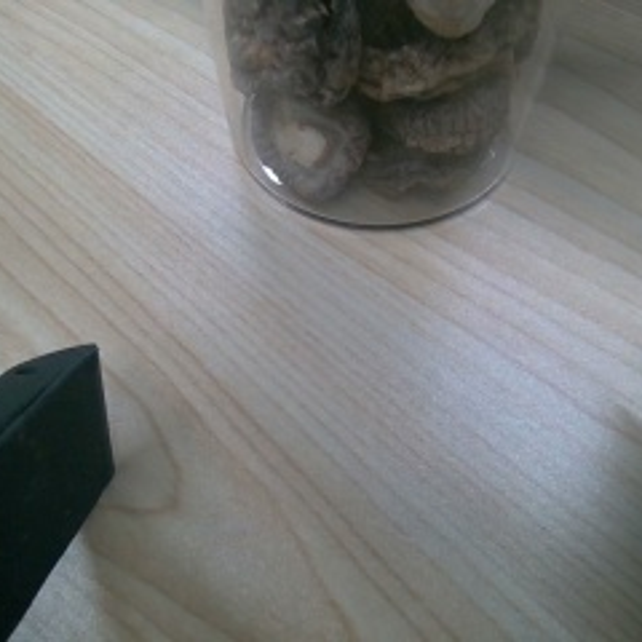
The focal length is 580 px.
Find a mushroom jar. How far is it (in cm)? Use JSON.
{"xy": [378, 86], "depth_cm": 9.2}
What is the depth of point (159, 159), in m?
0.126
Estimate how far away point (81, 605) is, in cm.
8.7
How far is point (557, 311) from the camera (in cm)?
10.9
